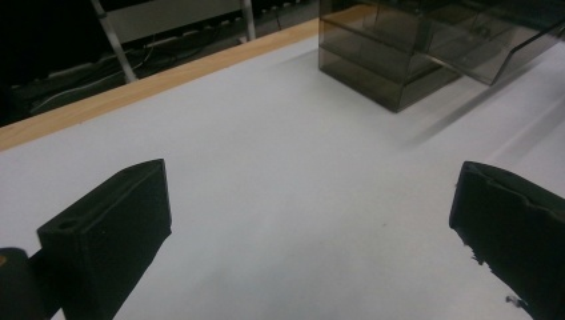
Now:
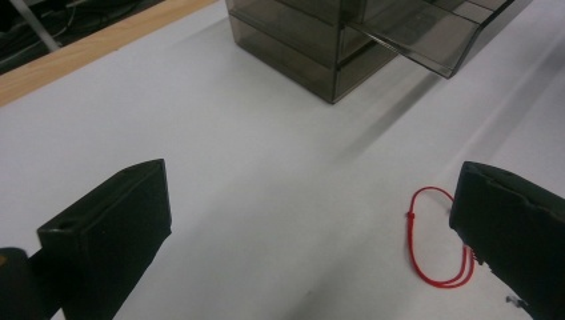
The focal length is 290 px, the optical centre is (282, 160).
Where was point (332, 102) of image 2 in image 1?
[396, 111]
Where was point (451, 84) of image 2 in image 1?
[490, 107]
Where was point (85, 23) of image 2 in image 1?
[158, 60]
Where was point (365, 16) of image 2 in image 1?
[430, 47]
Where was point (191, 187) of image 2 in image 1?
[292, 156]
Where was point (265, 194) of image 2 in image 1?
[348, 164]
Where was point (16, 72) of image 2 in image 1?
[151, 79]
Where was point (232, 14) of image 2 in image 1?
[321, 46]
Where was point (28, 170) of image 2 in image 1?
[173, 136]
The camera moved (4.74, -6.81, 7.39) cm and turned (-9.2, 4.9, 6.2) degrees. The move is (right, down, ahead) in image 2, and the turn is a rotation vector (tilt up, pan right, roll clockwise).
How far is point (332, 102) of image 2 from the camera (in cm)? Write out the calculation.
Match in image 1: (396, 111)
Lens distortion: small
With the camera's turn undone = (396, 111) rotated by (9.2, -4.9, -6.2) degrees = (364, 52)
Shift in y = 52 - 102 = -50 px
Pixels from centre = 52 - 160 = -108 px
Depth = (focal length · move down - pixels from centre · move ahead) / shift = (290 · (-6.81) - (-108) · 7.39) / (-50) = (-1974.9 - (-798.12)) / (-50) = -1176.78 / (-50) = 23.5 cm
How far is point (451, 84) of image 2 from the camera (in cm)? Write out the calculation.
Match in image 1: (490, 107)
Lens distortion: small
With the camera's turn undone = (490, 107) rotated by (9.2, -4.9, -6.2) degrees = (454, 40)
Shift in y = 40 - 84 = -44 px
Pixels from centre = 40 - 160 = -120 px
Depth = (focal length · move down - pixels from centre · move ahead) / shift = (290 · (-6.81) - (-120) · 7.39) / (-44) = (-1974.9 - (-886.8)) / (-44) = -1088.1 / (-44) = 24.7 cm
